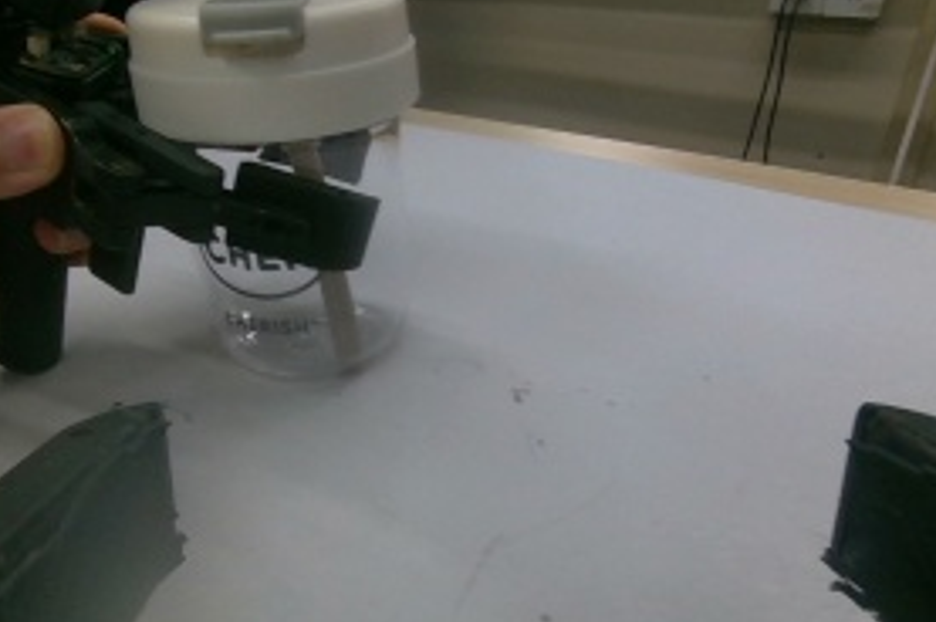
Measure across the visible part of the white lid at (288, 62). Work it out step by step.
Real size ~ 7.5 cm
Edges: (133, 71), (412, 55)
Apparent size = sqrt((412 - 133)**2 + (71 - 55)**2) = 279 px
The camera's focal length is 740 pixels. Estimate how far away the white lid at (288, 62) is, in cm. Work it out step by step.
Distance from the camera = focal length * real size / apparent size = 740 * 7.5 / 279 = 19.9 cm
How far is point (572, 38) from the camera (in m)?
1.437
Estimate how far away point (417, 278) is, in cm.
30.9
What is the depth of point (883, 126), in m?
1.253
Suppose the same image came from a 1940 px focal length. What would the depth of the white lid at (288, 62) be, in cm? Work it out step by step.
Distance from the camera = focal length * real size / apparent size = 1940 * 7.5 / 279 = 52.2 cm
